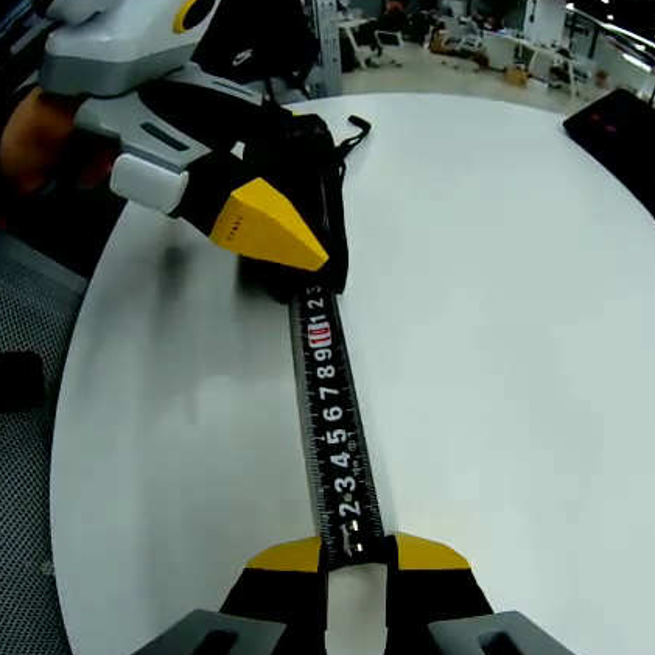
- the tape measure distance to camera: 4.6 inches.
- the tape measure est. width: 0.9 inches.
